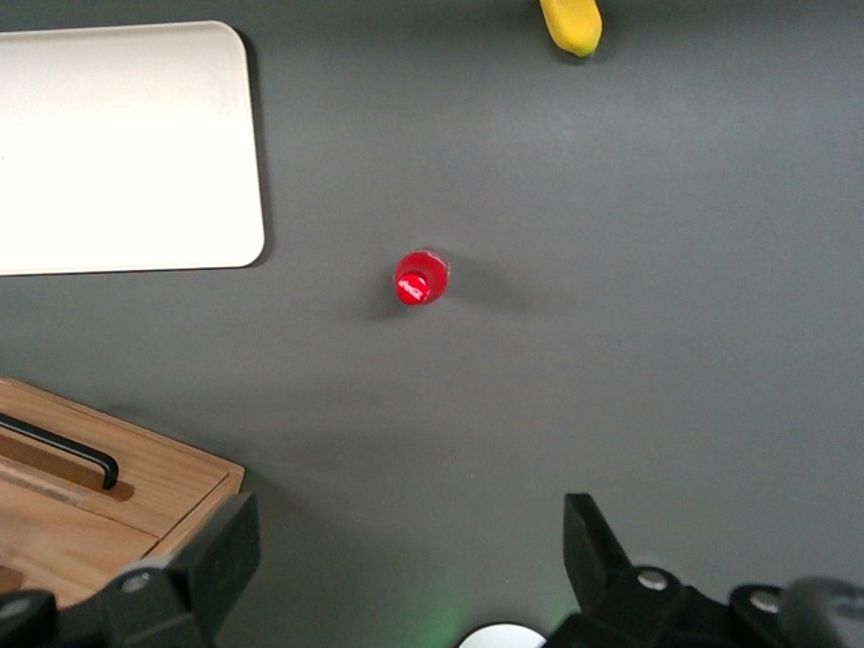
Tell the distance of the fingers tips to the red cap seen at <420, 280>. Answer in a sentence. The red cap seen at <420, 280> is located 0.312 m from the end effector's fingertips.
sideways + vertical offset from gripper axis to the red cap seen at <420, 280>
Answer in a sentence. To center the red cap seen at <420, 280> on the tool axis, the gripper moves 0.007 m left and 0.053 m up.
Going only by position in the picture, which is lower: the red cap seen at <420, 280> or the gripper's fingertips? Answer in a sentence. In the picture, the gripper's fingertips appear lower than the red cap seen at <420, 280>.
